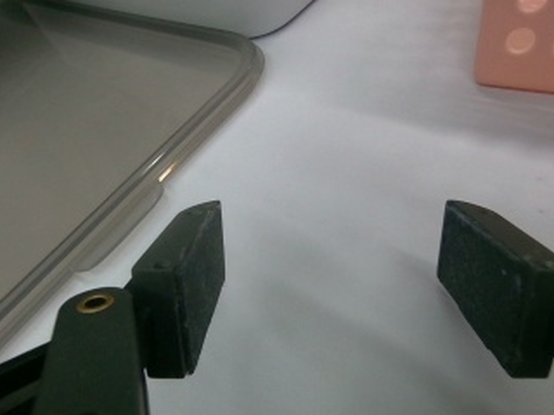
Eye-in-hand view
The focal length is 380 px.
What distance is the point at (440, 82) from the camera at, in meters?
0.158 meters.
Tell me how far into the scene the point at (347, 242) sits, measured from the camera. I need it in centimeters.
12.3 centimeters.
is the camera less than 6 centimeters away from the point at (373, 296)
No.
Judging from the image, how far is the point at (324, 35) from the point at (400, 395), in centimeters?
17.7 centimeters.
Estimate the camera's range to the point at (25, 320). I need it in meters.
0.136 meters.
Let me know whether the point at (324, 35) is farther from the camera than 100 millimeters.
Yes.
